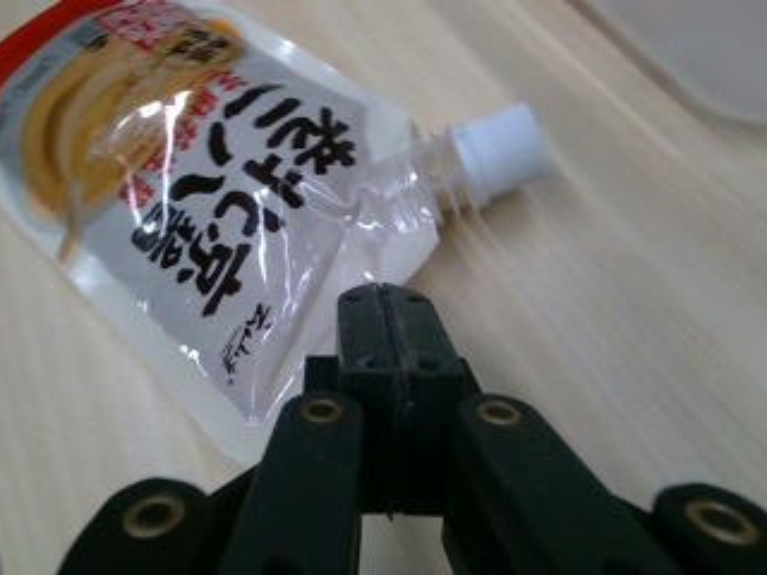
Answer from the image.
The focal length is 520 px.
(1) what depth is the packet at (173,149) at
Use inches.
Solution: Roughly 5.4 inches from the viewpoint.
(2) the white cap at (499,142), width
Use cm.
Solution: About 1.8 centimetres, judging by the image.
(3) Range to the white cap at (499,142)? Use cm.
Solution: 11.9 centimetres or so.
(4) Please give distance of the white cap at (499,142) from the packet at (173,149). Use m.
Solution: Estimated: 0.082 metres.
